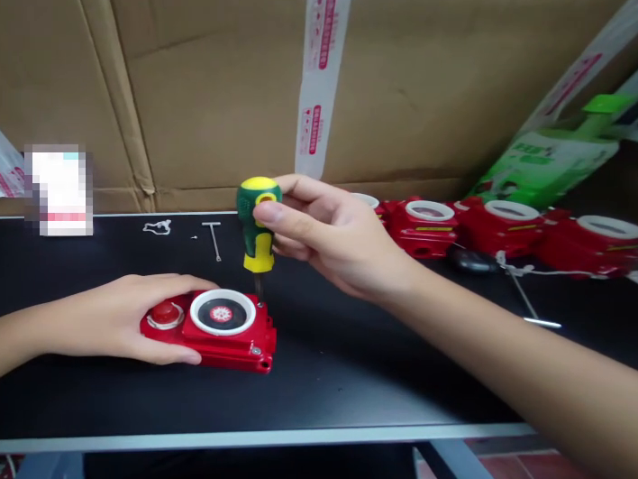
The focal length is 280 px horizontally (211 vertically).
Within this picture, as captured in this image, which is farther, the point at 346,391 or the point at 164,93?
the point at 164,93

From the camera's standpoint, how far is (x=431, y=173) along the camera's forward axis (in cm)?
56.6

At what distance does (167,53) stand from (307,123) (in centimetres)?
20.6

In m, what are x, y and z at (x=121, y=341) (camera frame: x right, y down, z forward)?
(-0.141, 0.102, 0.172)

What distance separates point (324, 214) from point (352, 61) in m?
0.294

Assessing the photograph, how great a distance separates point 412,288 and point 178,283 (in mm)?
170

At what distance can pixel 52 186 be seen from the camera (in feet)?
1.021

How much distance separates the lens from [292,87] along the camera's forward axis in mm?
369

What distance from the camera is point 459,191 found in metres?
0.626

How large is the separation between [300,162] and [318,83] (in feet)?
0.416

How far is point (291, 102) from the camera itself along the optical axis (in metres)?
0.384

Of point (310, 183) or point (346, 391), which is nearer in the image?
point (310, 183)

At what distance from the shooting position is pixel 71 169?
0.320 metres

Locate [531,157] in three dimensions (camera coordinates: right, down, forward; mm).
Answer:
(259, -143, 507)

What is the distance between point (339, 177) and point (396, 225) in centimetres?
13.4

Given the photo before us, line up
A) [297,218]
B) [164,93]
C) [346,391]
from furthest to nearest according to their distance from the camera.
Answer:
[164,93] → [346,391] → [297,218]

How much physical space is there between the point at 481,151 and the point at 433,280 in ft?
1.434

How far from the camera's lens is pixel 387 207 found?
48.1 centimetres

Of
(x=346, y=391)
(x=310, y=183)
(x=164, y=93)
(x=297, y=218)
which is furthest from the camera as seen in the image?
(x=164, y=93)

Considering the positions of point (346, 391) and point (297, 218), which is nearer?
point (297, 218)

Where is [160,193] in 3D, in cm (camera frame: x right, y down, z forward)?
(-25.4, -10.5, 41.4)

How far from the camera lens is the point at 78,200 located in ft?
1.075

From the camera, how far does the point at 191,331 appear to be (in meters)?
0.199
